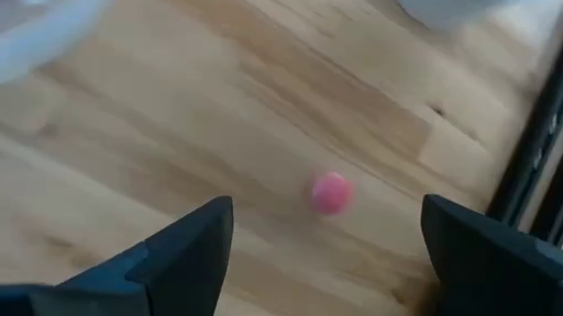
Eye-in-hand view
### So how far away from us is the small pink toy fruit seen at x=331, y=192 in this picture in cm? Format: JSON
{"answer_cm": 28.4}

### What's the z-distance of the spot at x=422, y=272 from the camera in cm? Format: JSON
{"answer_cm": 30.3}

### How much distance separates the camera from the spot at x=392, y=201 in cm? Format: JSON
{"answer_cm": 29.6}

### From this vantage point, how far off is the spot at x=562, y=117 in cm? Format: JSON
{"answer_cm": 31.6}

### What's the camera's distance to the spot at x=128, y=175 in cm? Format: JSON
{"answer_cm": 25.3}

